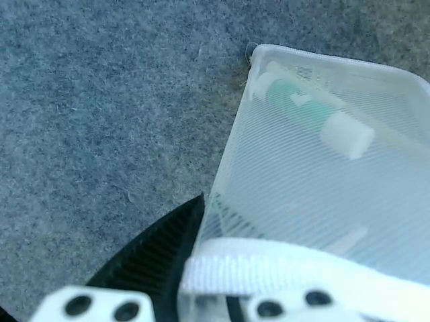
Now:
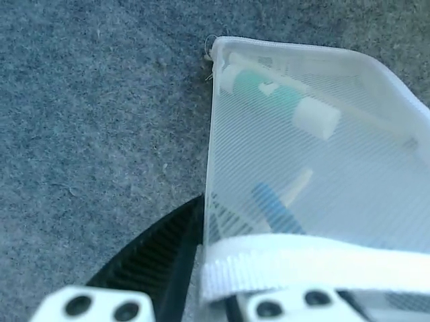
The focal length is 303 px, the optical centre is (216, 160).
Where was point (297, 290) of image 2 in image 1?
on the gripper
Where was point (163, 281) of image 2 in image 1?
on the gripper
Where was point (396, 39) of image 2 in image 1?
out of view
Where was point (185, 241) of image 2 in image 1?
on the gripper
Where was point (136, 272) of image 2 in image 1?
on the gripper
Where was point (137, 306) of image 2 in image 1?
on the gripper
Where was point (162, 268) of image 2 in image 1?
on the gripper
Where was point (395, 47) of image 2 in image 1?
out of view
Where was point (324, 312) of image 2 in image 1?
on the gripper
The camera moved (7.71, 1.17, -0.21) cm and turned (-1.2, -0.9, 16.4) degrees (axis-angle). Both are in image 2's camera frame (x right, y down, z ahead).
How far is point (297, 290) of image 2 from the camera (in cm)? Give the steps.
Match in image 1: it moves with the camera, so can't triangulate
Estimated depth: about 7.3 cm
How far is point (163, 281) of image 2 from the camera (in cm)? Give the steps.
Match in image 1: it moves with the camera, so can't triangulate
Estimated depth: about 8.7 cm
